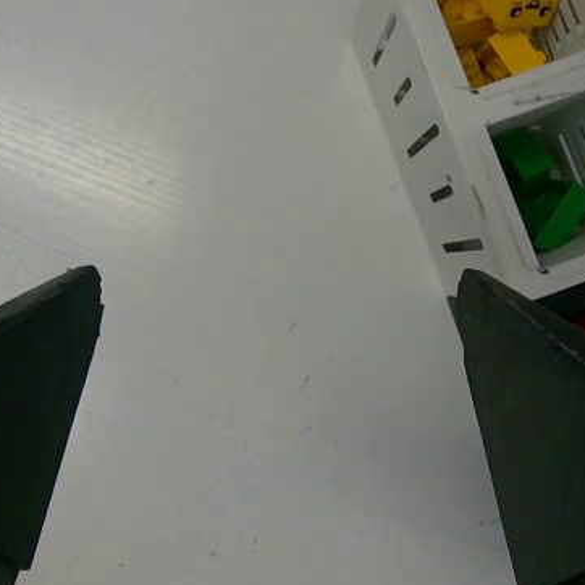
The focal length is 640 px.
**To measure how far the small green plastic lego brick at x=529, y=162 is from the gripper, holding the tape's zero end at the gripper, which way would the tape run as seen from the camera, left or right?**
right

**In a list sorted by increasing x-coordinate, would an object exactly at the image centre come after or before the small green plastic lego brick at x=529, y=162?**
before

